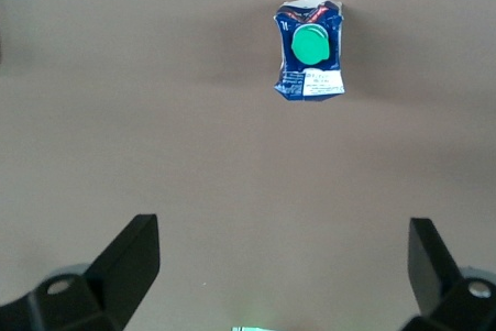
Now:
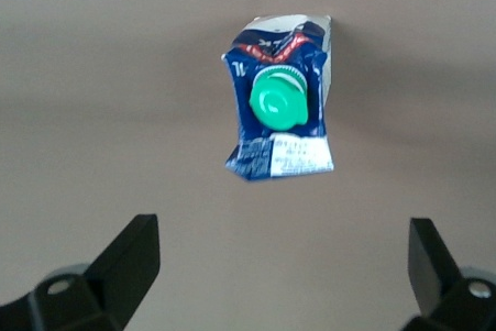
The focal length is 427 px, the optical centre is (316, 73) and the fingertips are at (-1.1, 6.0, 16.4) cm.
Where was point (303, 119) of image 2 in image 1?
[326, 57]
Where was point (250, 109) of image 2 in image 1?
[291, 51]
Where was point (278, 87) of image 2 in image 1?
[310, 37]
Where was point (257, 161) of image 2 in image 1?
[294, 86]
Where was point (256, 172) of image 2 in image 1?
[294, 93]
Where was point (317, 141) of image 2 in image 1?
[334, 72]
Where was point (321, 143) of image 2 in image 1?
[337, 74]
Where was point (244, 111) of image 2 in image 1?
[287, 52]
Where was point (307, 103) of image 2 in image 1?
[329, 47]
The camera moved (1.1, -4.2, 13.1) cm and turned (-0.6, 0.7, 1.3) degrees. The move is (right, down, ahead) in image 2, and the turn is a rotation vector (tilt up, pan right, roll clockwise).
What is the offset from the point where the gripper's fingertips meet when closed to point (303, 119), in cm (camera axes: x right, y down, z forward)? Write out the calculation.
In image 1: (326, 57)
Lens distortion: small
Without the rotation = (326, 57) rotated by (0.6, -0.7, -1.3) degrees = (320, 52)
Disparity in y = 52 - 119 = -67 px
Pixels from centre = 52 - 73 = -21 px
Depth = (focal length · move down - pixels from centre · move ahead) / disparity = (427 · (-4.2) - (-21) · 13.1) / (-67) = (-1793.4 - (-275.1)) / (-67) = -1518.3 / (-67) = 22.7 cm
Right of the camera = (x - centre x) · depth / focal length = (303 - 316) · 22.7 / 427 = -0.7 cm
Down from the camera = (y - centre y) · depth / focal length = (119 - 73) · 22.7 / 427 = 2.4 cm
Offset = (right, down, depth) - fingertips = (-0.7, 2.4, 22.7) - (-1.1, 6.0, 16.4) = (0.4, -3.6, 6.3) cm
Would the fingertips close on that exact spot? no
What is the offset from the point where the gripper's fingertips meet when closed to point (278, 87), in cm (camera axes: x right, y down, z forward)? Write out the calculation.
In image 1: (310, 37)
Lens distortion: small
Without the rotation = (310, 37) rotated by (0.6, -0.7, -1.3) degrees = (304, 33)
Disparity in y = 33 - 87 = -54 px
Pixels from centre = 33 - 73 = -40 px
Depth = (focal length · move down - pixels from centre · move ahead) / disparity = (427 · (-4.2) - (-40) · 13.1) / (-54) = (-1793.4 - (-524)) / (-54) = -1269.4 / (-54) = 23.5 cm
Right of the camera = (x - centre x) · depth / focal length = (278 - 316) · 23.5 / 427 = -2.1 cm
Down from the camera = (y - centre y) · depth / focal length = (87 - 73) · 23.5 / 427 = 0.8 cm
Offset = (right, down, depth) - fingertips = (-2.1, 0.8, 23.5) - (-1.1, 6.0, 16.4) = (-1.0, -5.2, 7.1) cm
Would the fingertips close on that exact spot? no
